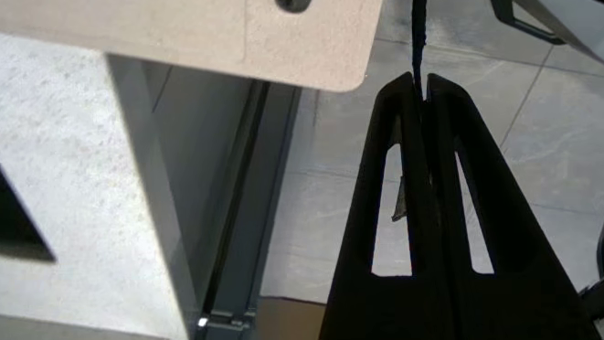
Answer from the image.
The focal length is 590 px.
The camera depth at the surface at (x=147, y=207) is 42.7 cm.
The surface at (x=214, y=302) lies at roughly 79.9 cm from the camera.
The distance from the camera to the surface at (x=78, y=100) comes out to 33.9 cm.
